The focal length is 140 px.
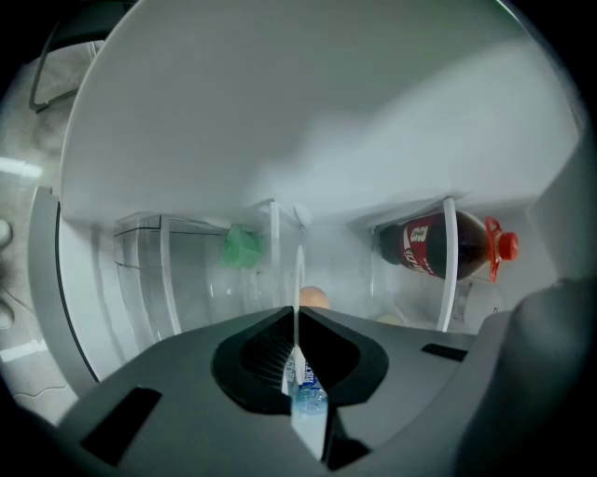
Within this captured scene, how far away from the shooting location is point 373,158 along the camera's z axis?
7.2 cm

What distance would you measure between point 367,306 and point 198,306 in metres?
0.51

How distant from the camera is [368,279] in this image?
374 mm

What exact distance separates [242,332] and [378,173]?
5.36 inches

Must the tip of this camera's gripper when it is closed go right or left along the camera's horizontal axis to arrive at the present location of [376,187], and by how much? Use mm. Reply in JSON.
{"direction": "right", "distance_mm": 64}

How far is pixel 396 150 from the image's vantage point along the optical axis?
60 mm

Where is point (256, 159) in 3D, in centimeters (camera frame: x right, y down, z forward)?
(-2.4, -4.6, 7.5)

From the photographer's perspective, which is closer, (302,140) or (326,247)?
(302,140)

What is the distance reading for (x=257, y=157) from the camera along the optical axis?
0.242ft

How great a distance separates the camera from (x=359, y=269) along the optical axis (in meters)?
0.38

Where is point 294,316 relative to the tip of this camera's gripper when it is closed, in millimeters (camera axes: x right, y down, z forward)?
(-10, 10, -6)

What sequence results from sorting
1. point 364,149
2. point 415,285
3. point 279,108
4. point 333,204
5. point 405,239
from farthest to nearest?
1. point 415,285
2. point 405,239
3. point 333,204
4. point 364,149
5. point 279,108

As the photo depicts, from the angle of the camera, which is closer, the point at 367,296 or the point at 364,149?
the point at 364,149

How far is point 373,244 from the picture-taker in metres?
0.37

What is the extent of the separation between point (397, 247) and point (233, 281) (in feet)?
1.46

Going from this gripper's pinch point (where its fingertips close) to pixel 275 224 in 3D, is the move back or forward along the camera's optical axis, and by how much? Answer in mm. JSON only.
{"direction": "forward", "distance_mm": 28}

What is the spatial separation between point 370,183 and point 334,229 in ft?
0.94

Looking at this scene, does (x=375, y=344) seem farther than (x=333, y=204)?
No

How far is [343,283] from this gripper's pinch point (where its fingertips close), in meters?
0.32

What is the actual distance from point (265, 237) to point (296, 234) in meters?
0.09

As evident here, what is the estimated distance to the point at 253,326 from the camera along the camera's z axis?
0.08 metres

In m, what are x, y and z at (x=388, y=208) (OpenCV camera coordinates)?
(0.134, -0.043, 0.182)

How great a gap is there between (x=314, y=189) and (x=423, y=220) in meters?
0.19

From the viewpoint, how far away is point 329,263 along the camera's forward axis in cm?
39.3

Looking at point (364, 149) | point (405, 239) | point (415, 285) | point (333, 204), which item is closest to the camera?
point (364, 149)

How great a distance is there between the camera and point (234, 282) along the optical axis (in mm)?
408

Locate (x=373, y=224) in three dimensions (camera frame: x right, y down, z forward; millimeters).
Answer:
(193, -32, 328)
